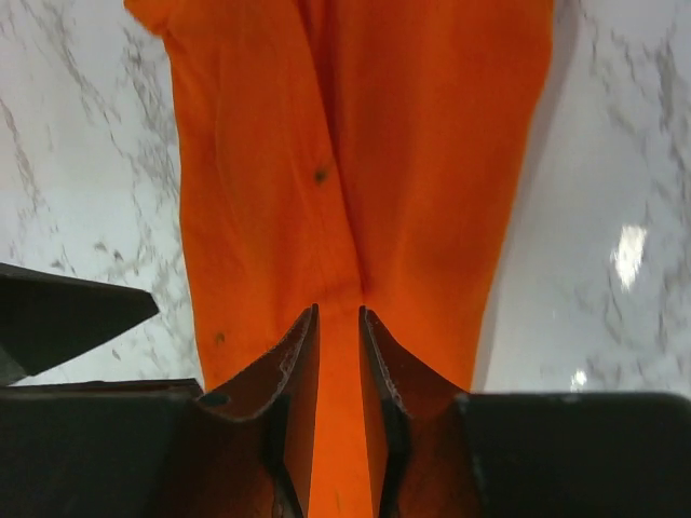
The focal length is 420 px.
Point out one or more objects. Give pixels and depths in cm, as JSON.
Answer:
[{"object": "orange cloth", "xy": [356, 141], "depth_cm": 18.5}]

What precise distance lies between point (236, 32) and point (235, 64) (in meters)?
0.01

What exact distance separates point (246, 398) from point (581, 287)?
151 millimetres

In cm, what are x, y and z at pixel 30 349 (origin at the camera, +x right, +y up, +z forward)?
(-12.2, -3.5, 16.3)

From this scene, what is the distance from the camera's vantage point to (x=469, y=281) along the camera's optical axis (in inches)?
7.15

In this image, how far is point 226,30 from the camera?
191 mm

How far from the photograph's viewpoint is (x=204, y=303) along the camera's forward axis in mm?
261

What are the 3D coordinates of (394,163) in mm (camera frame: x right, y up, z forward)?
(22, 42, 182)

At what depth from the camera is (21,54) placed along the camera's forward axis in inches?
11.57

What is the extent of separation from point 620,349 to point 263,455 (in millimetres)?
172

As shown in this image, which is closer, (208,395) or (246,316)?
(208,395)

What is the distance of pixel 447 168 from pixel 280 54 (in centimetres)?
8.8

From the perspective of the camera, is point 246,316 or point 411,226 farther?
point 246,316

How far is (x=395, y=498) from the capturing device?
66mm

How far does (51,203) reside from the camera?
325 millimetres

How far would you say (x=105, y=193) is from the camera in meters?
0.29

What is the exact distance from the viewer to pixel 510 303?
0.19 metres

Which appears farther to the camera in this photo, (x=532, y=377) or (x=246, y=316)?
(x=246, y=316)
